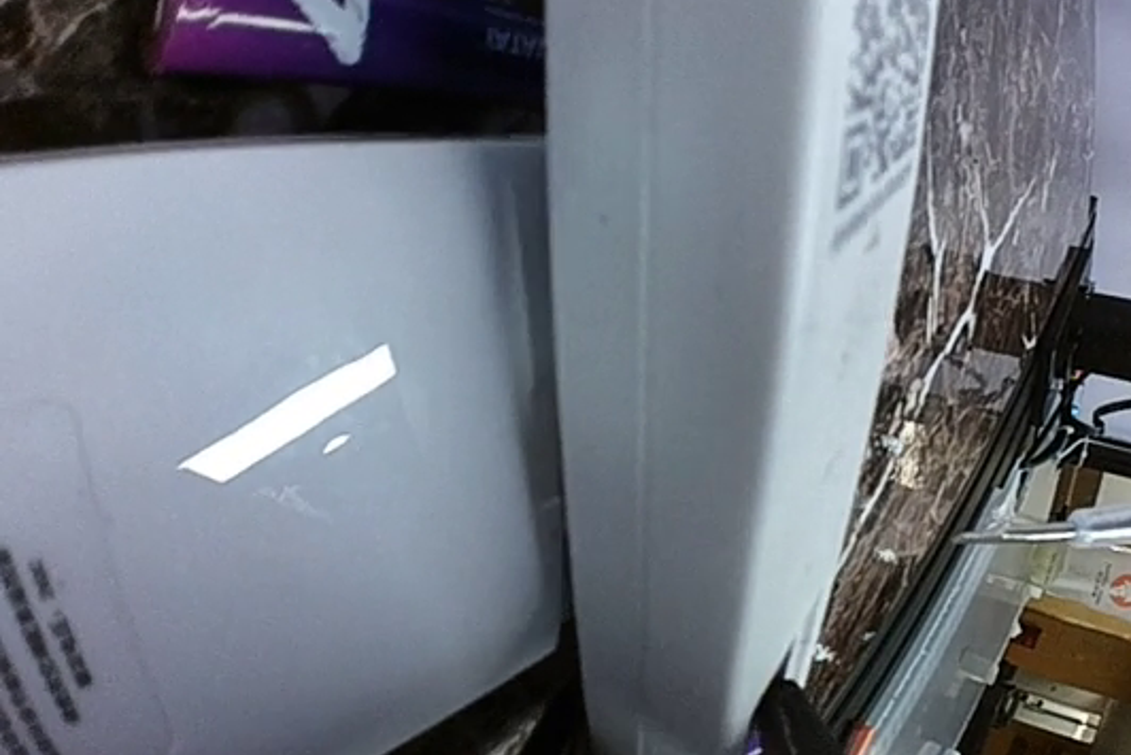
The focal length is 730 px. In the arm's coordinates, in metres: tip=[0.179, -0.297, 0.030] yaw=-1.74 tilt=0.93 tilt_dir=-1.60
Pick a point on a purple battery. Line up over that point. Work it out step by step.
Purple battery: pixel (239, 15)
Spot straight below the gripper: (576, 659)
Offset right in the picture ≈ -0.037 m
Offset up in the picture ≈ 0.088 m
Picture right, in the arm's axes = (cos(yaw), sin(yaw)) = (cos(-1.74), sin(-1.74)) = (-0.168, -0.986)
Picture up, in the arm's axes = (-sin(yaw), cos(yaw)) = (0.986, -0.168)
Move = offset right × picture right + offset up × picture up = -0.037 × (-0.168, -0.986) + 0.088 × (0.986, -0.168) = (0.093, 0.022) m
Goal = tip + move = (0.179, -0.297) + (0.093, 0.022) = (0.272, -0.275) m
Length of the move = √(0.093² + 0.022²) = 0.096 m
Lined up already (within 0.02 m)? 0.096 ≥ 0.02, so no
